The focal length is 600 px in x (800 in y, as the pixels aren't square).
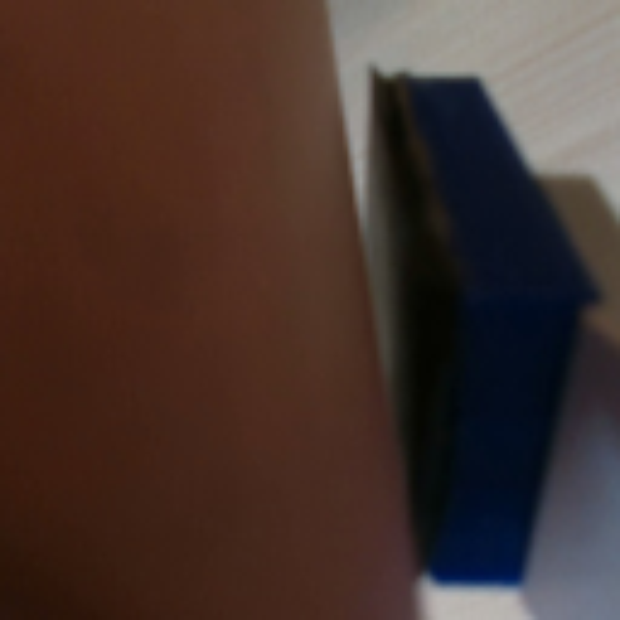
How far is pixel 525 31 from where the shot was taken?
0.386 ft

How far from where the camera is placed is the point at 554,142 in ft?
0.426

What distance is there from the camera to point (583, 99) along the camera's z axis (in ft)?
0.412

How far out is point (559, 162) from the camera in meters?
0.132

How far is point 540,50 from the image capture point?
120 mm

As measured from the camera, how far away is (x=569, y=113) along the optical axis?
12.7cm

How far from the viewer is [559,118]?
0.127m
